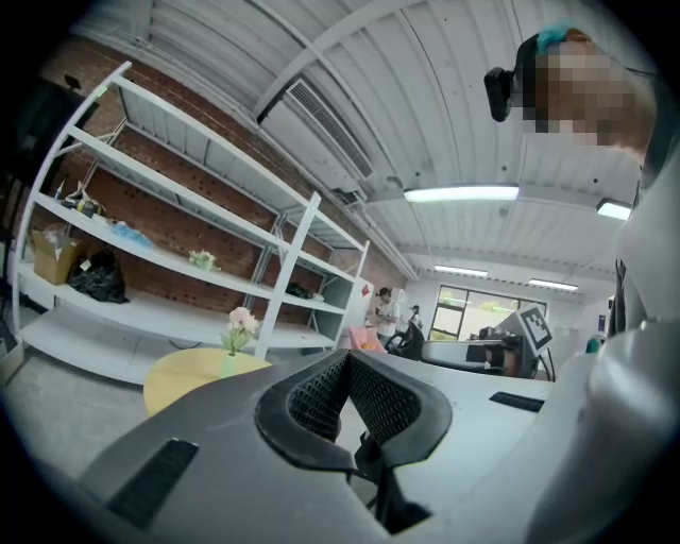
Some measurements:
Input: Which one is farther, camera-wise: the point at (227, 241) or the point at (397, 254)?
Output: point at (397, 254)
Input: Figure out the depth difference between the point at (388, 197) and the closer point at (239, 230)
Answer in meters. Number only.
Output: 0.94
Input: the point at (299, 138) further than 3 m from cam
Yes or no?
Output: No
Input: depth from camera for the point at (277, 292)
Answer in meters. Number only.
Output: 1.26
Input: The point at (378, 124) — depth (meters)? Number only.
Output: 1.29
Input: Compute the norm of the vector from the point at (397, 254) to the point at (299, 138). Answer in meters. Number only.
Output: 2.98
